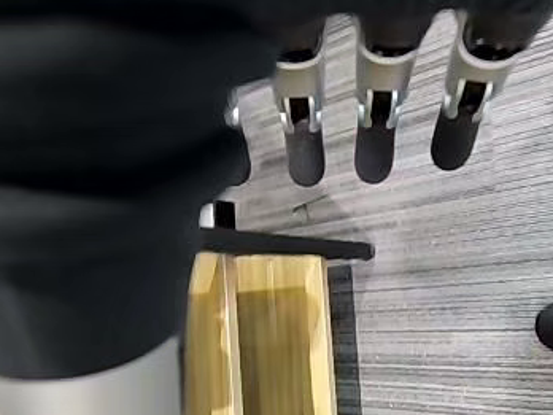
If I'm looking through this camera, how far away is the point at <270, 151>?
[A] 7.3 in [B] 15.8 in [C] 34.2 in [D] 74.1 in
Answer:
C
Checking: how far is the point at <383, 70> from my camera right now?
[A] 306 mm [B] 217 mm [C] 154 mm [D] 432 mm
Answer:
C
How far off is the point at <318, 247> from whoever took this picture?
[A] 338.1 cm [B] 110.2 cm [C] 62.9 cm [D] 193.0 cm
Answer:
C
